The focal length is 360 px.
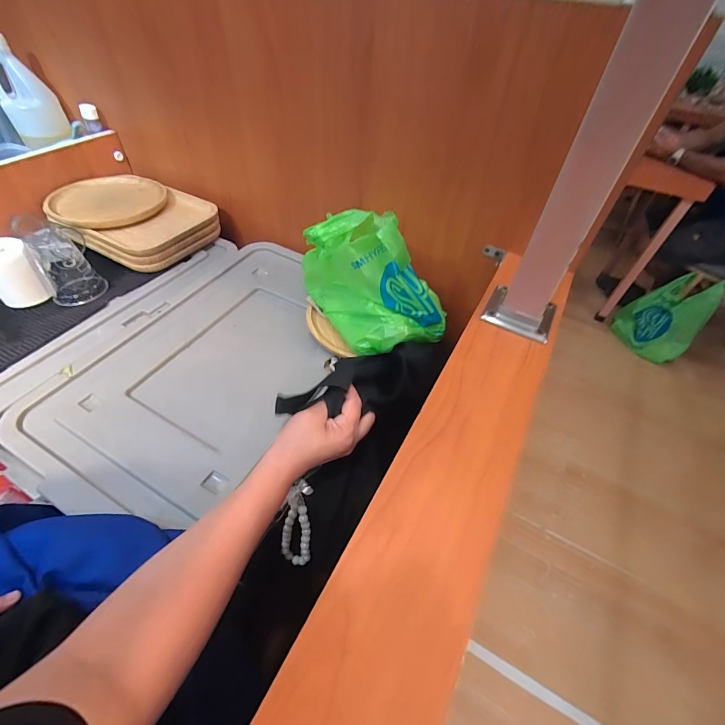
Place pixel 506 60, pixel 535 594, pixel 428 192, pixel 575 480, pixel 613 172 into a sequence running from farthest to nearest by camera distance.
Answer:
1. pixel 575 480
2. pixel 535 594
3. pixel 428 192
4. pixel 506 60
5. pixel 613 172

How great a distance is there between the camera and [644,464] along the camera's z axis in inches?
53.38

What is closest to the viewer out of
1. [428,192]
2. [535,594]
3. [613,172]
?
[613,172]

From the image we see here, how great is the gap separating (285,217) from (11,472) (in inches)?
38.73

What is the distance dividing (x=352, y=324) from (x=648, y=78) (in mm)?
443

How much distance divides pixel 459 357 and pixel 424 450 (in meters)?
0.14

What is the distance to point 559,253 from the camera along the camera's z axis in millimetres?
404

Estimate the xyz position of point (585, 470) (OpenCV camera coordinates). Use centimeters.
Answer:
(84.6, 41.0, 135.8)

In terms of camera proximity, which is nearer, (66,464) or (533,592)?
(66,464)

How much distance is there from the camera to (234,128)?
3.038 feet

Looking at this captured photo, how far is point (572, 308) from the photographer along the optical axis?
174.9 cm

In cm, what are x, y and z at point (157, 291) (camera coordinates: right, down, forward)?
(-41.7, -14.4, 72.8)

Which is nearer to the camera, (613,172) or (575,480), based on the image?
(613,172)

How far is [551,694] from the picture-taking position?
35.75 inches

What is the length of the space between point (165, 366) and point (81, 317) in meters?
0.23

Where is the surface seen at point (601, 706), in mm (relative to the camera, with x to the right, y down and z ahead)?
(602, 869, 902)

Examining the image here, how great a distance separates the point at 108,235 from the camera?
0.76 metres

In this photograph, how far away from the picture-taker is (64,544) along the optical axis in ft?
1.26

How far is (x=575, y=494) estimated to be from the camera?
51.03 inches

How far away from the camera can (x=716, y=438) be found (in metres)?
1.42

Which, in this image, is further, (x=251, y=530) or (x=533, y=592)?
(x=533, y=592)

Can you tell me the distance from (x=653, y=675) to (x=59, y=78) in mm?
2167

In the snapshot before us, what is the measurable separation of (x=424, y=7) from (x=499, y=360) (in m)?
0.43
